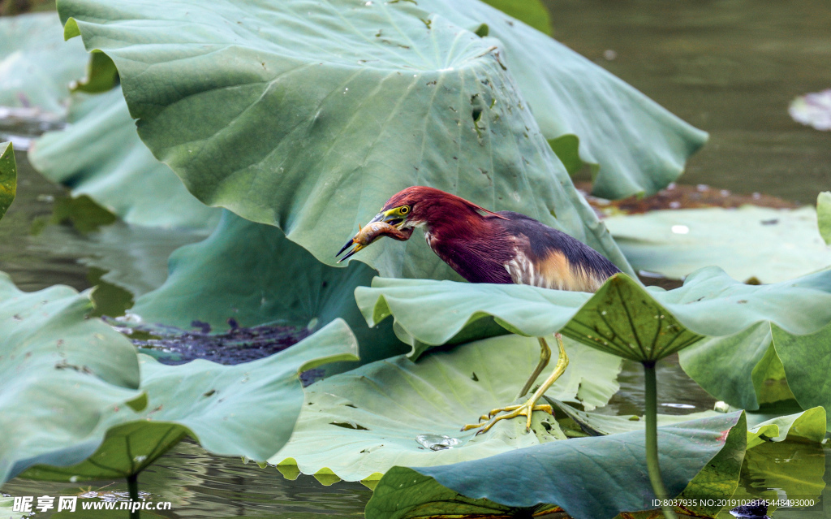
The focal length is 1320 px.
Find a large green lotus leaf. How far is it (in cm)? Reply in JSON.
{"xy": [433, 408], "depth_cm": 173.7}
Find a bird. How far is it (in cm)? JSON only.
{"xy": [492, 263], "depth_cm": 162.6}
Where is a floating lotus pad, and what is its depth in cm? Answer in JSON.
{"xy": [208, 408], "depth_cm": 127.9}
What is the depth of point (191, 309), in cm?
206.2
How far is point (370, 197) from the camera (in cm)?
177.1
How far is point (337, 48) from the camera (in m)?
1.948
